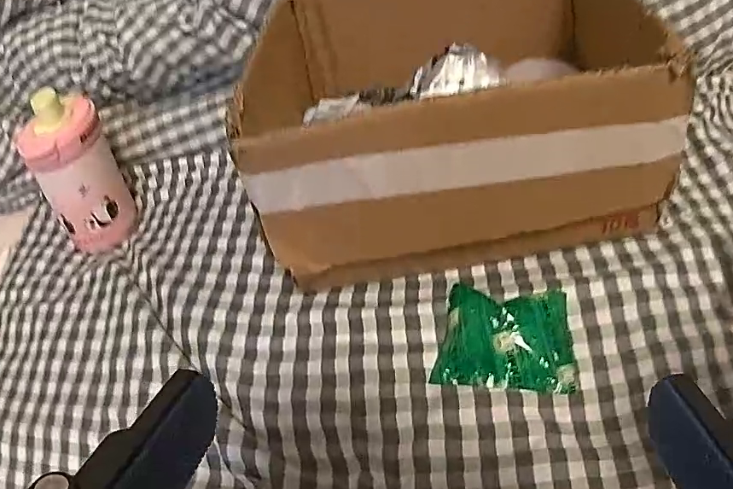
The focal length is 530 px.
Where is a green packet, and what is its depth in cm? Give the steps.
Pixel: (515, 345)
Opposite edges: (446, 333), (572, 343)
Size in the image = √((572 - 446)² + (343 - 333)²) = 126 px
Physical size ≈ 7.7 cm
Depth = focal length × physical size / size in the image = 530 × 7.7 / 126 = 32.4 cm
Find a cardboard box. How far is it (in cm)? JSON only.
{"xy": [505, 171], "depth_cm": 29.4}
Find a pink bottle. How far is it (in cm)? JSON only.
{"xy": [65, 148], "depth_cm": 35.3}
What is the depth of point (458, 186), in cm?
29.6
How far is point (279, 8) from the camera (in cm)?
38.3
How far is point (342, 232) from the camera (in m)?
0.308
